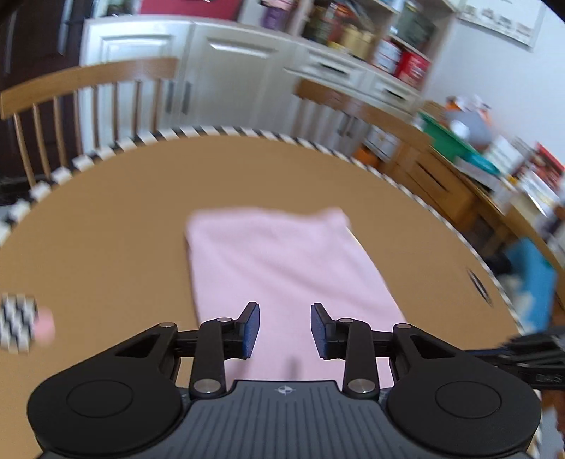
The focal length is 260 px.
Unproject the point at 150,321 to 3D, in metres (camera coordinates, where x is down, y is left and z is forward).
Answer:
(0.063, 0.111, 0.193)

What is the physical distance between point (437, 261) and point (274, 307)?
0.321m

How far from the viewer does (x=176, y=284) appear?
22.8cm

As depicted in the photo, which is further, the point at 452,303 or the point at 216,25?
the point at 216,25

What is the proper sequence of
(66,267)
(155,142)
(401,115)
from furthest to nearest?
(401,115) > (155,142) > (66,267)

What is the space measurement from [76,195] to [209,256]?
0.673 ft

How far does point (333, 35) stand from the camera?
3.021ft

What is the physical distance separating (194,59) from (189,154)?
0.691 m

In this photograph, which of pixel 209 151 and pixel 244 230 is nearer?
pixel 244 230

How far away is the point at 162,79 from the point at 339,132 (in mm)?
943

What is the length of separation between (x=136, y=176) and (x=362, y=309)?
13.23 inches

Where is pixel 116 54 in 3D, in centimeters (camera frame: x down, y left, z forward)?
(-68.7, 60.4, 61.1)

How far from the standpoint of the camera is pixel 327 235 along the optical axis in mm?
340

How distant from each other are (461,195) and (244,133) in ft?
2.493

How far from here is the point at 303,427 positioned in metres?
0.046

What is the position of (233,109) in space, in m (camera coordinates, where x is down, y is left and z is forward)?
(-0.573, 0.215, 0.988)

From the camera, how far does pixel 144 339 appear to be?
7.7cm

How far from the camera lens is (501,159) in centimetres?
70.4

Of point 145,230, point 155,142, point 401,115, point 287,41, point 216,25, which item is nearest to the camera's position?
point 145,230

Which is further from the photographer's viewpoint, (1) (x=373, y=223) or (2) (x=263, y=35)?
(2) (x=263, y=35)

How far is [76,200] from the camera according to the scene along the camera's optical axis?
0.249 m

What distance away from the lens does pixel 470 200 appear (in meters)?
0.745

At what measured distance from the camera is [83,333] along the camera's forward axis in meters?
0.161
